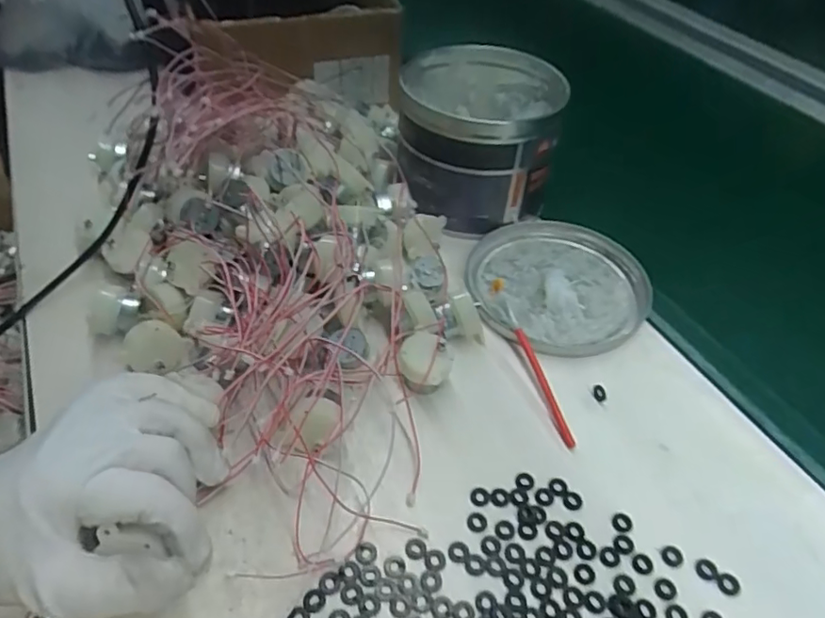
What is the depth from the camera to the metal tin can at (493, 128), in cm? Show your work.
Opposite edges: (481, 45), (481, 235)
True size across the view ≈ 15.7 cm
Apparent size = 235 − 45 = 190 px
Focal length ≈ 580 px
Distance from the camera = focal length × true size / apparent size = 580 × 15.7 / 190 = 47.9 cm
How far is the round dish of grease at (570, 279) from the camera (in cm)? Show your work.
Opposite edges: (465, 287), (651, 287)
True size across the view ≈ 13.8 cm
Apparent size = 651 − 465 = 186 px
Distance from the camera = focal length × true size / apparent size = 580 × 13.8 / 186 = 43.0 cm
